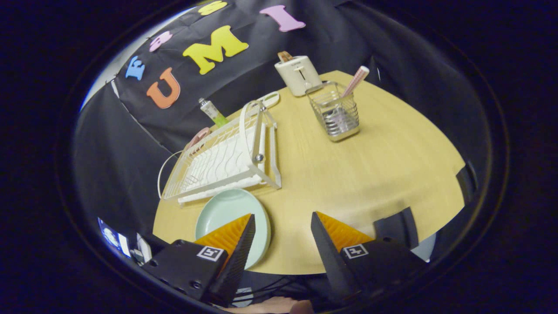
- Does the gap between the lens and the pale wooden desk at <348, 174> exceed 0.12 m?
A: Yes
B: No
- A
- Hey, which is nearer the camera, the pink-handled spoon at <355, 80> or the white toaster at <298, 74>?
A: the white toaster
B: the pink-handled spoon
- B
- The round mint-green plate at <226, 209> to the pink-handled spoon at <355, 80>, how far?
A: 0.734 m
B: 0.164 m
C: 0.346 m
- C
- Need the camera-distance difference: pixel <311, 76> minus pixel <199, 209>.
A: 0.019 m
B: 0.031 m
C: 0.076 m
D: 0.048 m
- C
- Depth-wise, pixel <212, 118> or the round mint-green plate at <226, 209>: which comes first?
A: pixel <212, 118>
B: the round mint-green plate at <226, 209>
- B
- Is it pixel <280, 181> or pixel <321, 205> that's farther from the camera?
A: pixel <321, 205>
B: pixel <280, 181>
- B
